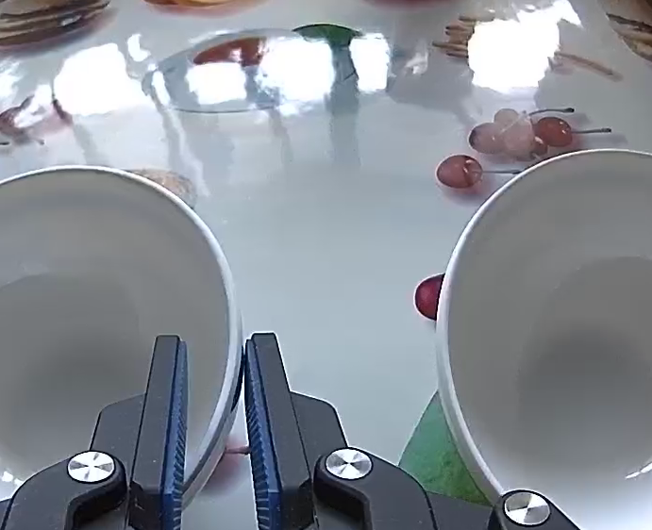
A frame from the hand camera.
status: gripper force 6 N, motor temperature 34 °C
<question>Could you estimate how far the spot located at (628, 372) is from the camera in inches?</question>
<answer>about 6.5 inches</answer>
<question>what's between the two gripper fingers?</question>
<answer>the left container's rim</answer>
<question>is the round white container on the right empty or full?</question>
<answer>empty</answer>
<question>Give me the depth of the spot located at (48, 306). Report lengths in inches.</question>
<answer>about 6.2 inches</answer>
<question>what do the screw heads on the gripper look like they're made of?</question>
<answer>they look like shiny silver metal.</answer>
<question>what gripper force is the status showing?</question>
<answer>the gripper force is 6 N.</answer>
